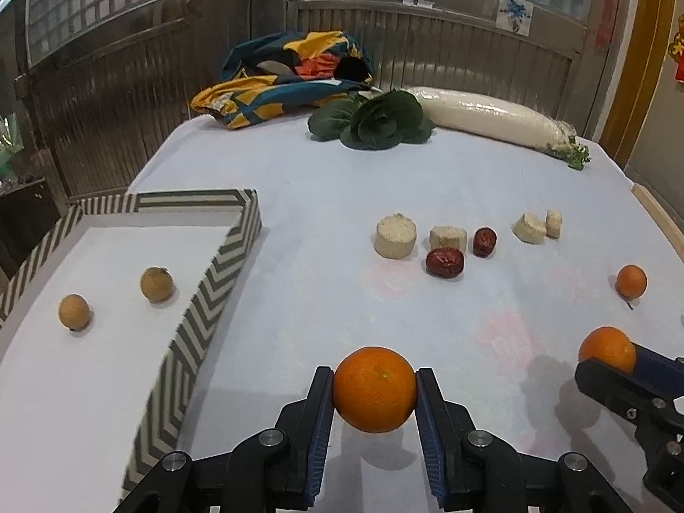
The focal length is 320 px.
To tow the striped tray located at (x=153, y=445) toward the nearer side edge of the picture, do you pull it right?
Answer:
no
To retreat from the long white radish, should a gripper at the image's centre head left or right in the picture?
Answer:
left
